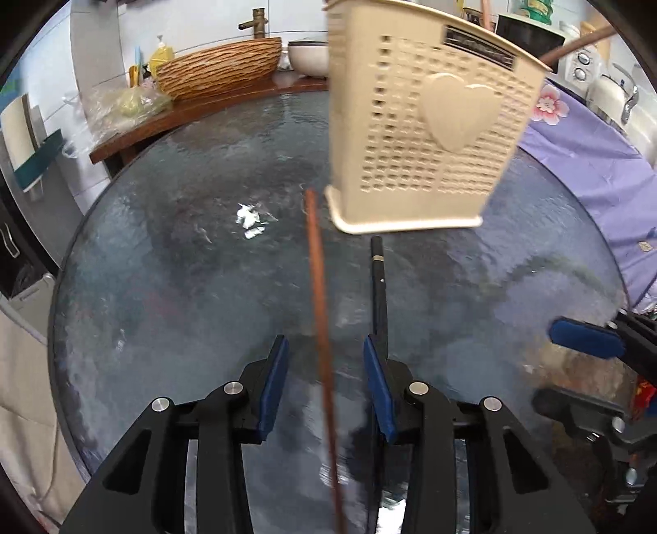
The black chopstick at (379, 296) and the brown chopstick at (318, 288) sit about 3.8 cm from each other.
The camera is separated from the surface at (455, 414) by 6.6 cm.
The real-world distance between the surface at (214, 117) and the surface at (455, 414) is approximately 53.0 cm.
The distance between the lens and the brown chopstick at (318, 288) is 15.5 cm.
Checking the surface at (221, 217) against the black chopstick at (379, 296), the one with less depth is the black chopstick at (379, 296).
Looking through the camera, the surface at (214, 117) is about 37.3 cm away.
